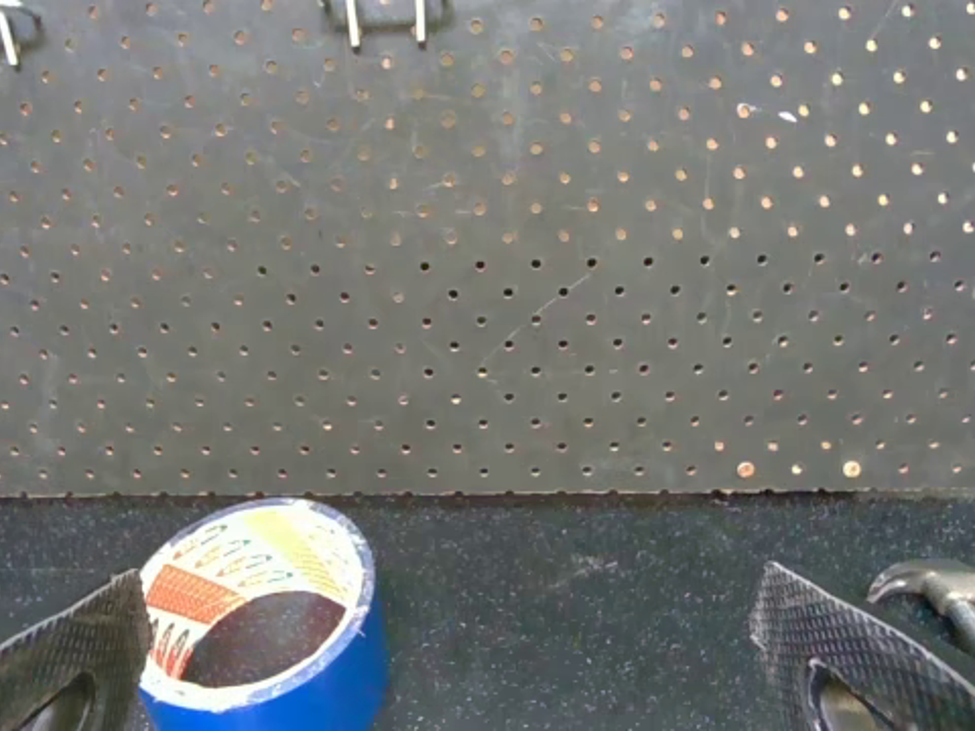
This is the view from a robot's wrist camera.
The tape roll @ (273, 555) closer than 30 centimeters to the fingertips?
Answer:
yes
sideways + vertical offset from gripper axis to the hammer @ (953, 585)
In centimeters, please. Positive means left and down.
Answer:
-19.6, 12.5
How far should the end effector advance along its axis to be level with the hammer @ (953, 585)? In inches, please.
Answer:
4.7
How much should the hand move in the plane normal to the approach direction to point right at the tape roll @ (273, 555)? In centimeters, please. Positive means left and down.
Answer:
7.6, 12.1
